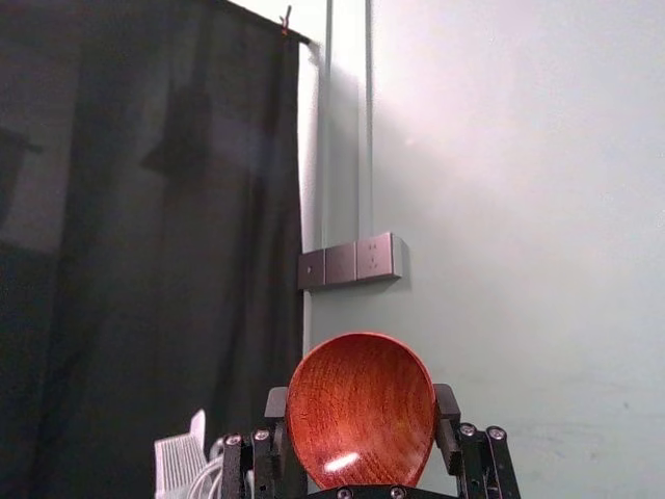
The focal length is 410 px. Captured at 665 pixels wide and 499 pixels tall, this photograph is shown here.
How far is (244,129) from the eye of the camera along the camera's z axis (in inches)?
40.83

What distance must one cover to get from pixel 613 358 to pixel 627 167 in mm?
281

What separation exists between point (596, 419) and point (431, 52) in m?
0.762

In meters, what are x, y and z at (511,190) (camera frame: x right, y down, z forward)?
(0.314, -0.104, 0.711)

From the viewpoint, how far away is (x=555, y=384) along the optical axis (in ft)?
1.982

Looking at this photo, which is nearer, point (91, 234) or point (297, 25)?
point (91, 234)

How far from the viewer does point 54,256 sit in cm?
73.0

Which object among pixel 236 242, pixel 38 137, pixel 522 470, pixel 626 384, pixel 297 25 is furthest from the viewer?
pixel 297 25

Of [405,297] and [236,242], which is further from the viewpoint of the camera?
[236,242]

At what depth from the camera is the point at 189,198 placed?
0.912 meters

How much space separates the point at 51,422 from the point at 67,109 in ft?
1.892

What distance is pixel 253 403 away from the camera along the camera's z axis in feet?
2.818

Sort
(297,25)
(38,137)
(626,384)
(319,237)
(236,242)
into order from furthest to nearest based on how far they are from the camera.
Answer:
(297,25), (319,237), (236,242), (38,137), (626,384)

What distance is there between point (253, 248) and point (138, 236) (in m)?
0.246

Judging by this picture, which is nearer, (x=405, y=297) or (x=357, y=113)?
(x=405, y=297)

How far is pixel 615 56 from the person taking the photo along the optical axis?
652 mm

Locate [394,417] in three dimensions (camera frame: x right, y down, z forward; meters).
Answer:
(0.025, 0.065, 0.160)

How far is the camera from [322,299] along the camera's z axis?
0.935 m

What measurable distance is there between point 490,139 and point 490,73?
142 millimetres

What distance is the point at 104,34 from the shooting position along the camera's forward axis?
2.830 ft

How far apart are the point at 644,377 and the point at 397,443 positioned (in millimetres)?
556

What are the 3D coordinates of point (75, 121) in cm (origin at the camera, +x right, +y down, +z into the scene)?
(-50.1, -25.3, 79.2)

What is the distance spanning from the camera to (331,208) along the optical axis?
1009mm
